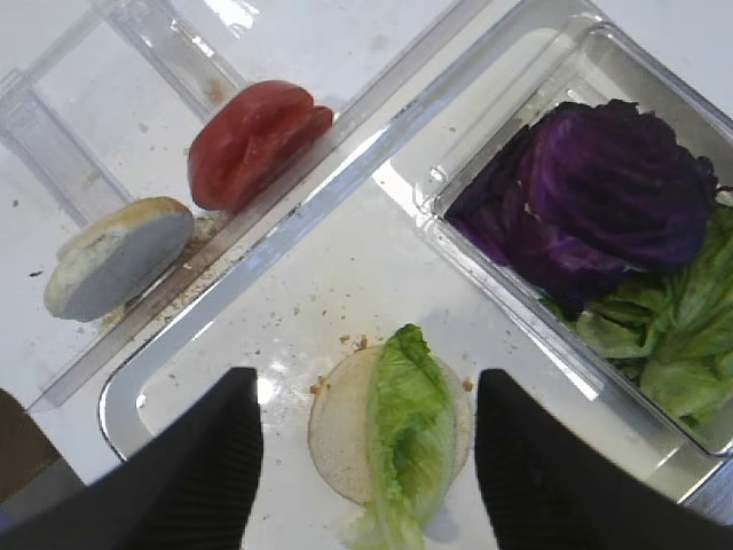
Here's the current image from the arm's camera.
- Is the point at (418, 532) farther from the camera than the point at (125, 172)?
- No.
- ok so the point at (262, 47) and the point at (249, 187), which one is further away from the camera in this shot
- The point at (262, 47).
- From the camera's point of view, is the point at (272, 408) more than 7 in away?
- Yes.
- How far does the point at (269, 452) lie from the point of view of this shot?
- 13.1 in.
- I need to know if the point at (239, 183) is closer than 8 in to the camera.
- No.
